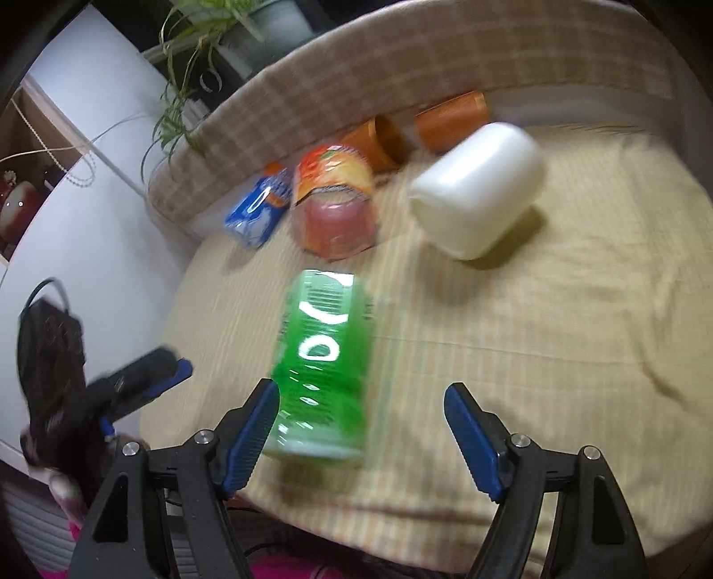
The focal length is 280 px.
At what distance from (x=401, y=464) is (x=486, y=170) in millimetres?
192

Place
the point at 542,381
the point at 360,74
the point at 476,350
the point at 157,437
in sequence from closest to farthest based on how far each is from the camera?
1. the point at 542,381
2. the point at 476,350
3. the point at 360,74
4. the point at 157,437

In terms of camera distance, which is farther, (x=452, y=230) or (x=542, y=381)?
(x=452, y=230)

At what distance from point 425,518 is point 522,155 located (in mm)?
239

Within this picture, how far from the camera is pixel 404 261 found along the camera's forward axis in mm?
226

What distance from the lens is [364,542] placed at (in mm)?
127

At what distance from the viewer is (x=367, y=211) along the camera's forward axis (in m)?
0.220

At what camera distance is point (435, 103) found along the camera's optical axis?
24.5cm

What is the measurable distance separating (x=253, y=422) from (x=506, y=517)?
0.082 metres

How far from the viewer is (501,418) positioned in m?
0.134

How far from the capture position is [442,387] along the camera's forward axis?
6.34 inches

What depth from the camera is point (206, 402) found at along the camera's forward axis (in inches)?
10.39

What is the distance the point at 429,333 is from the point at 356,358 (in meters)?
0.055

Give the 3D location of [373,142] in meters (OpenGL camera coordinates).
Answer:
(0.016, 0.182, -0.259)

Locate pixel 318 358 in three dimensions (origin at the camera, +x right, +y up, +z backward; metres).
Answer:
(-0.023, -0.029, -0.156)

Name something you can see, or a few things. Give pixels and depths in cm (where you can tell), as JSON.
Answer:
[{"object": "bottle", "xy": [322, 361], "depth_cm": 15.6}, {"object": "plant", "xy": [200, 40]}]

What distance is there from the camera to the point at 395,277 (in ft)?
0.730

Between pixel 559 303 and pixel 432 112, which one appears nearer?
pixel 559 303
